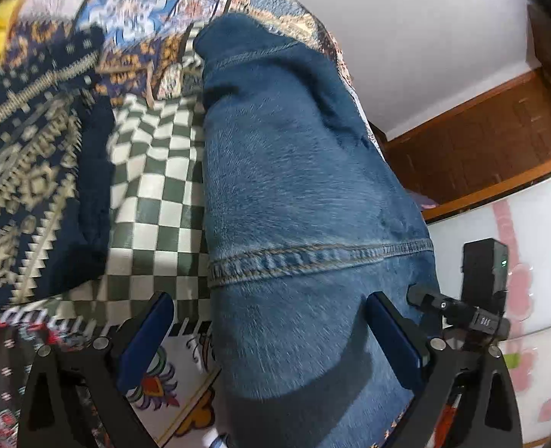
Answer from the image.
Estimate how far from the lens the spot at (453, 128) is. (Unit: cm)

140.0cm

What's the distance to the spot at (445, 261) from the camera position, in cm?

97.5cm

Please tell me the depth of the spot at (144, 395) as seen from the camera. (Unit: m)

0.083m

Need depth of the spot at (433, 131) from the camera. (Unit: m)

1.556m

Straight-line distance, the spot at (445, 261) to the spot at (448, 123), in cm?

126.4cm

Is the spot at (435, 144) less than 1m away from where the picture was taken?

no

